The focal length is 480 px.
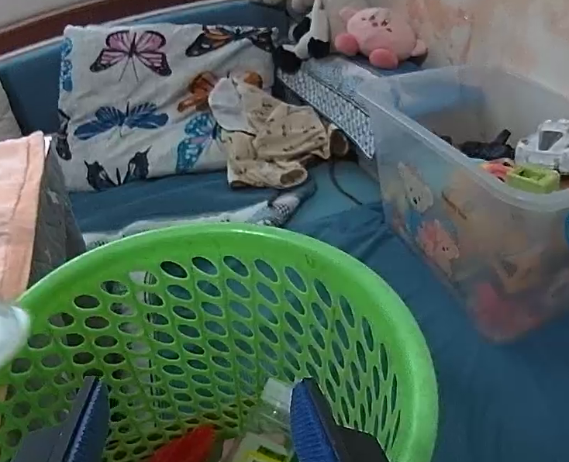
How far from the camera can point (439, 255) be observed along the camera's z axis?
2.249ft

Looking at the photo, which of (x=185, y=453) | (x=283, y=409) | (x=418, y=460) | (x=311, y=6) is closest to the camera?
(x=418, y=460)

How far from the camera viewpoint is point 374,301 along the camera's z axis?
277 millimetres

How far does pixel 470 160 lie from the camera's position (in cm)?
52.1

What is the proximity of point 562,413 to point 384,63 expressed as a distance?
822mm

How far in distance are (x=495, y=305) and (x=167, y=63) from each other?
3.236ft

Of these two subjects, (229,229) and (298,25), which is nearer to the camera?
(229,229)

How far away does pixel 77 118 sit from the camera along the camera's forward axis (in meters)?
1.178

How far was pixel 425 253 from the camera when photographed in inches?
28.79

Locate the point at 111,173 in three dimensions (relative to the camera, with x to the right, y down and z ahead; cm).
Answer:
(-42.5, -14.9, 112.9)

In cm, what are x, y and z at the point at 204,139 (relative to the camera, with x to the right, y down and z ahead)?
(-18.7, -22.1, 111.9)

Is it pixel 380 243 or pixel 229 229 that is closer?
pixel 229 229

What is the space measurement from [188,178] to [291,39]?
547 mm

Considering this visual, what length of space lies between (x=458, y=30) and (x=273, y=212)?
0.555 metres

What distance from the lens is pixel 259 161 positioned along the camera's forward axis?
105.5 centimetres

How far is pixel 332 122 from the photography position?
1088mm

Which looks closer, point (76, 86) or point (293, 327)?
point (293, 327)

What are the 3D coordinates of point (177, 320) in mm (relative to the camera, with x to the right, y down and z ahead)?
(-83, 70, 361)

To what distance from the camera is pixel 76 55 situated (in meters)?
1.147

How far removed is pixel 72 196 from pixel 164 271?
90.9 centimetres

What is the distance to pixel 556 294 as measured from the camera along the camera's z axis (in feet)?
1.887

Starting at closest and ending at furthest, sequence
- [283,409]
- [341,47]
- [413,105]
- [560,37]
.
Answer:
[283,409] < [560,37] < [413,105] < [341,47]

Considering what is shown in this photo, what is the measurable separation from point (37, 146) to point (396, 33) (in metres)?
0.825
